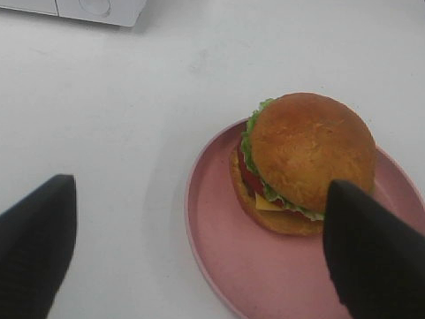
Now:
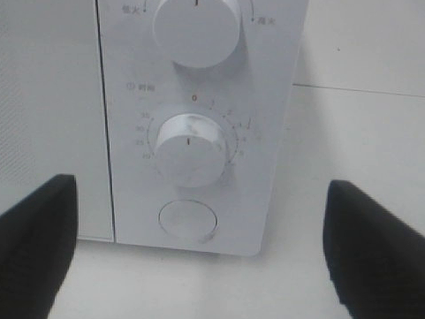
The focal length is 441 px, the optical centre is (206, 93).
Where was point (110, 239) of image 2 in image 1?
[56, 14]
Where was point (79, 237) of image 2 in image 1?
[39, 12]
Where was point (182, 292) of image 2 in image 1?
[93, 42]
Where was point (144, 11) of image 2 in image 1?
out of view
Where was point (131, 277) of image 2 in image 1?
[67, 35]
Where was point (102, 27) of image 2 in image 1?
out of view
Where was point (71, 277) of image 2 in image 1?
[35, 32]
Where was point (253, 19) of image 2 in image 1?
out of view
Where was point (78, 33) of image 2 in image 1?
out of view
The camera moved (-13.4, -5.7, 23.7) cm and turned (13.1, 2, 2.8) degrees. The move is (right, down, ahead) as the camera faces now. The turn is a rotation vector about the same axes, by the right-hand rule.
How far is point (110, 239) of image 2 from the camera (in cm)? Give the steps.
Same point in image 1: (56, 14)
Lens distortion: small
With the camera's turn undone = (56, 14) rotated by (-13.1, -2, -2.8) degrees = (39, 123)
Disparity in y = 123 - 239 = -116 px
Pixels from centre = 123 - 93 = 30 px
Depth = (focal length * move down - pixels from centre * move ahead) / disparity = (441 * (-5.7) - 30 * 23.7) / (-116) = (-2513.7 - 711) / (-116) = -3224.7 / (-116) = 27.8 cm
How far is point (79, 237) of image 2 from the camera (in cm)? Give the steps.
Same point in image 1: (39, 12)
Lens distortion: small
With the camera's turn undone = (39, 12) rotated by (-13.1, -2, -2.8) degrees = (22, 122)
Disparity in y = 122 - 237 = -115 px
Pixels from centre = 122 - 93 = 29 px
Depth = (focal length * move down - pixels from centre * move ahead) / disparity = (441 * (-5.7) - 29 * 23.7) / (-115) = (-2513.7 - 687.3) / (-115) = -3201 / (-115) = 27.8 cm
